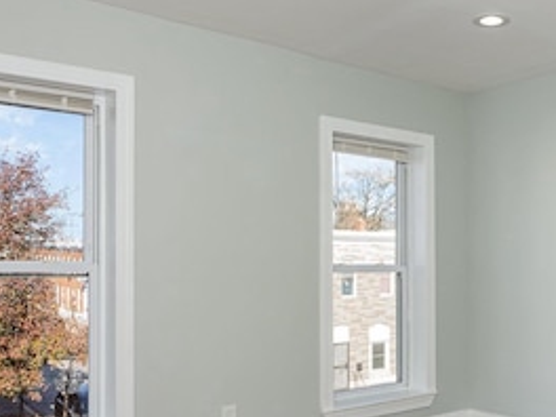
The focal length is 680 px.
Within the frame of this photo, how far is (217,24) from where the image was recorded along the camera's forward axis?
12.8ft

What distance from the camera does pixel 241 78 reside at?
4.09 m

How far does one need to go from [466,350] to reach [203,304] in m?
2.12

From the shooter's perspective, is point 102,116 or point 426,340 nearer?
point 102,116

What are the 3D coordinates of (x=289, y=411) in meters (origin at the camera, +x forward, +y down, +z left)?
(4.08, 1.21, -0.08)

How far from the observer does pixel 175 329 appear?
377cm

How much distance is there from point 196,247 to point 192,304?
0.31 metres

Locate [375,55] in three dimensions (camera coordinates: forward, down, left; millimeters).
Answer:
(4241, -933, -613)

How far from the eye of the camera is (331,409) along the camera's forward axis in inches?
166

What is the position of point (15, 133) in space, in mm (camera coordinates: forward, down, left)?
(3651, -341, 1202)

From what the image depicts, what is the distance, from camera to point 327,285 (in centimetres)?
429

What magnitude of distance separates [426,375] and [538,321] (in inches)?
35.1

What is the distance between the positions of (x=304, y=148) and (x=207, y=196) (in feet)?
2.31

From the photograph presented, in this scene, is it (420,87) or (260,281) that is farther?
(420,87)

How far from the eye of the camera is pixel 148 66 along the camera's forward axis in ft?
12.6

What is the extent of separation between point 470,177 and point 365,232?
3.20 ft

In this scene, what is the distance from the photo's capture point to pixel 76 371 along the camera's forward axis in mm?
3731

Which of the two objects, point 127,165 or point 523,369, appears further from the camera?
point 523,369

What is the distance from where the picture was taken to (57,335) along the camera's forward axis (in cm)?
368

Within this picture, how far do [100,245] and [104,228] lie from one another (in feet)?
0.30

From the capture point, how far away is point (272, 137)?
4.17m
